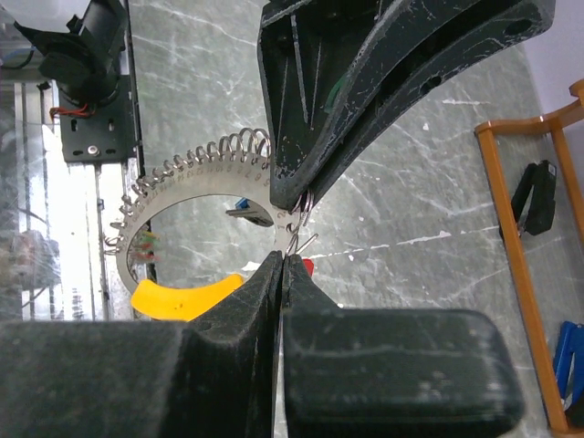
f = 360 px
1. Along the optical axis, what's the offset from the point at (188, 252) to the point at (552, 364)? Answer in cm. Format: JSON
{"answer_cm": 11.8}
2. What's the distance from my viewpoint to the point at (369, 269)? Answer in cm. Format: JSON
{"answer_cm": 50.7}
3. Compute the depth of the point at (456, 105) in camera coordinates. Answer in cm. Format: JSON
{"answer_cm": 61.8}
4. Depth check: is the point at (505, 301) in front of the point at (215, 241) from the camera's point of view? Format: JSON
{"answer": false}
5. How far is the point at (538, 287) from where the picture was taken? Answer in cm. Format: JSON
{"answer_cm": 58.6}
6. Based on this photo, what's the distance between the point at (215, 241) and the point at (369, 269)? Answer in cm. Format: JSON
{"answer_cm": 21.5}
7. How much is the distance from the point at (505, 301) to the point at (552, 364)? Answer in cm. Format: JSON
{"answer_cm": 12.2}
